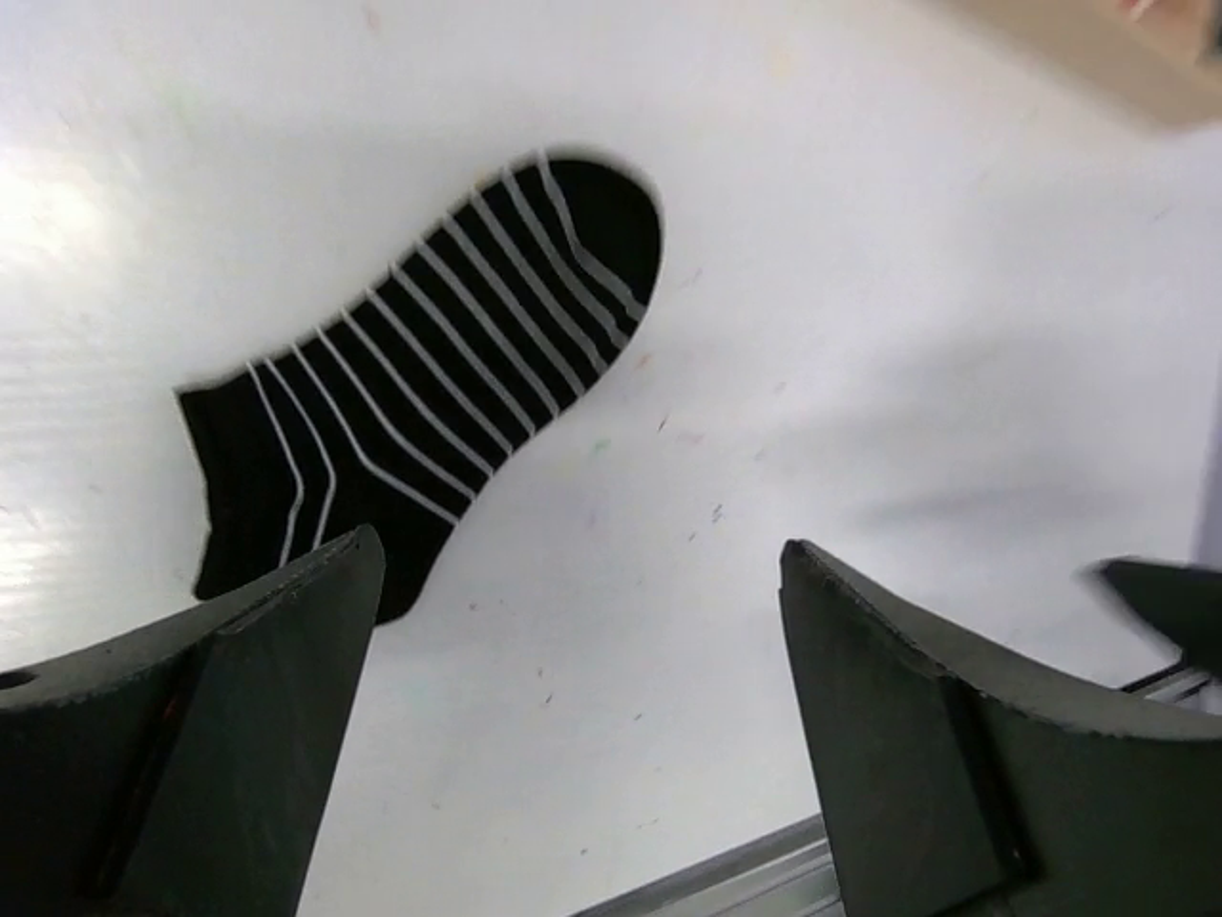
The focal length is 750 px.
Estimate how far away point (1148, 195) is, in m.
0.450
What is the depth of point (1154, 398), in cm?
49.8
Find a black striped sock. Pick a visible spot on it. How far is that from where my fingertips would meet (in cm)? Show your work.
Where the fingertips would meet: at (578, 552), depth ~ 14.9 cm
Black striped sock: at (388, 415), depth ~ 25.4 cm
Ahead = object depth - fingertip depth = 25.4 - 14.9 = 10.5 cm
Right of the fingertips ~ -6.9 cm
Down from the fingertips ~ -3.4 cm
Distance = sqrt(ahead**2 + right**2 + down**2) = sqrt(10.5**2 + (-6.9)**2 + (-3.4)**2) = 13.0 cm
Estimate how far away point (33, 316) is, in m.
0.205
